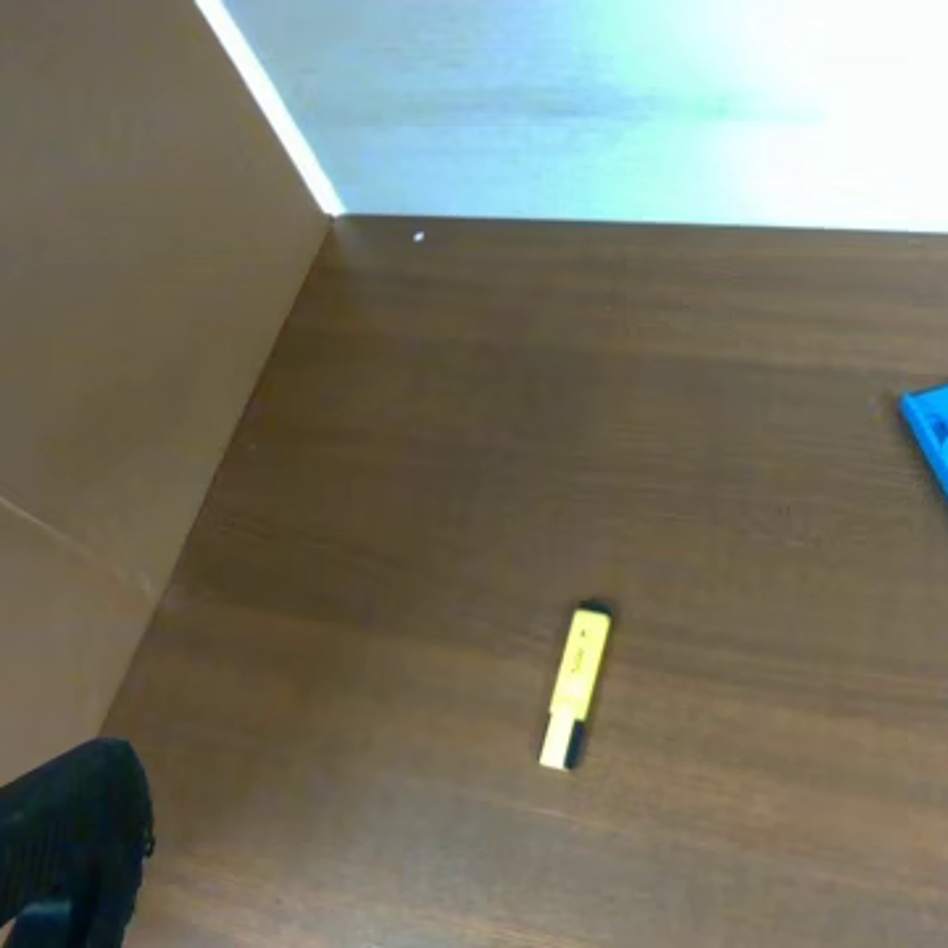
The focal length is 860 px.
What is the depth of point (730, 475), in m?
0.659
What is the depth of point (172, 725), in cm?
64.9
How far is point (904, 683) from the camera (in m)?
0.559
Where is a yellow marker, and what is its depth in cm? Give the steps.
Pixel: (591, 620)
Opposite edges: (557, 766), (595, 602)
Apparent size = sqrt((595 - 557)**2 + (766 - 602)**2) = 168 px
Actual size ~ 11.6 cm
Distance = focal length * actual size / apparent size = 860 * 11.6 / 168 = 59.4 cm
